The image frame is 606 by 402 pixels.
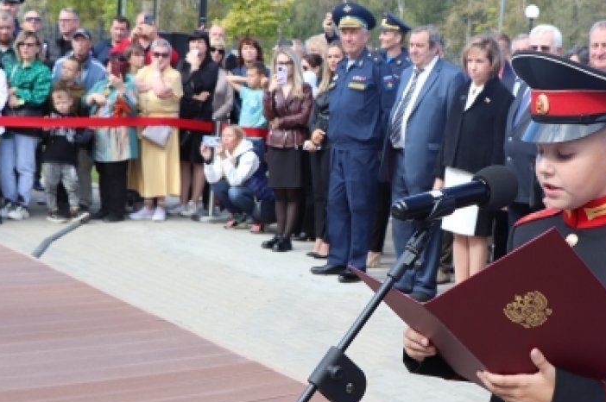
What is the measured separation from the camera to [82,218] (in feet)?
37.9

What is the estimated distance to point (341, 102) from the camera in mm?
9196

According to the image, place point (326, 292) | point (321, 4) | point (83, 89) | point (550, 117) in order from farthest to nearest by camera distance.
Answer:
point (321, 4) > point (83, 89) > point (326, 292) > point (550, 117)

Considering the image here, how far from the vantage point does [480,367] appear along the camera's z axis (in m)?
2.07

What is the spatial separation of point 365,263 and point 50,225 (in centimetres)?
383

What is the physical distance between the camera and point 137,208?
1245cm

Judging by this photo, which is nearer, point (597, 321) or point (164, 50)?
point (597, 321)

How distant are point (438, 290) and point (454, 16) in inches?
2020

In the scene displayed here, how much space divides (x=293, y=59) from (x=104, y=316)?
5.31 meters

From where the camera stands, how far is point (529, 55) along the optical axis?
7.53ft

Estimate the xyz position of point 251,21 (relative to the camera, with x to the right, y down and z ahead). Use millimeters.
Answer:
(-1846, -6503, 37715)

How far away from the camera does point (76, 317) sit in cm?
565

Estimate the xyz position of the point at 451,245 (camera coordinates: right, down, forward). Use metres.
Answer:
(1.42, 0.42, 9.68)

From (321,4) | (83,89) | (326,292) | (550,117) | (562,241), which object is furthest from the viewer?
(321,4)

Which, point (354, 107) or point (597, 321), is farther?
point (354, 107)

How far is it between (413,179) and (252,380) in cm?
418

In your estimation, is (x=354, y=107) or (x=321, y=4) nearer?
(x=354, y=107)

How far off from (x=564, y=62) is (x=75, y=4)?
55.5m

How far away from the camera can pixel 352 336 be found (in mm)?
2251

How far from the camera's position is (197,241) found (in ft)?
35.5

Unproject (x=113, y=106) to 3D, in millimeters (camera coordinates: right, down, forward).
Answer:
(-2104, -1049, 11632)

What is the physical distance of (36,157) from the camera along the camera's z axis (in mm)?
12029

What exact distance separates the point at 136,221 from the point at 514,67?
32.2 feet
